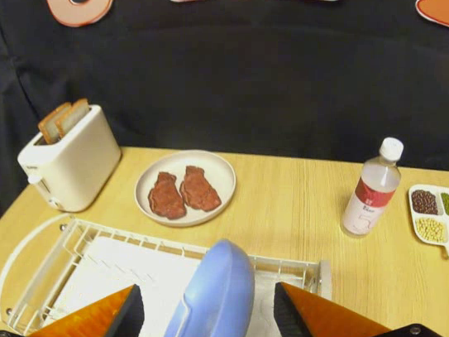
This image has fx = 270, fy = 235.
true width of the pale round dish (cm):
19
the white toaster camera distance (cm):
46
true distance the white toaster at (72, 169) to the pale round dish at (180, 164) (cm):
23
estimated depth of the pale round dish (cm):
58
